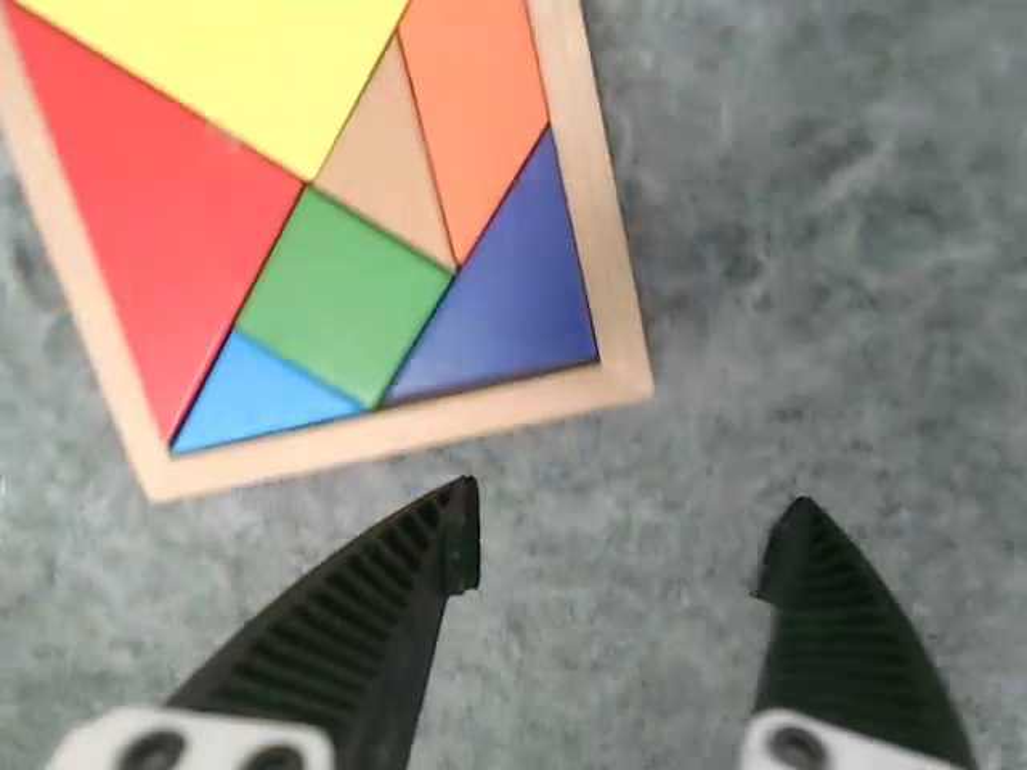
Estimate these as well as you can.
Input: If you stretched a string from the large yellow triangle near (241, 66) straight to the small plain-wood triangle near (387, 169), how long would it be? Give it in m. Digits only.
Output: 0.038
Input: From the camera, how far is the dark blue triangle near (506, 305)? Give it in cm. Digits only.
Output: 16.9
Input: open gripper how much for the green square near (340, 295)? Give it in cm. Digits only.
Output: 3.8
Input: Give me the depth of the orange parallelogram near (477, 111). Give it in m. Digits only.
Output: 0.159
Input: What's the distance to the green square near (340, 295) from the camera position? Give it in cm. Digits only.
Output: 17.1
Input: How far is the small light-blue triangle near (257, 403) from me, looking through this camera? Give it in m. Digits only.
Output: 0.178
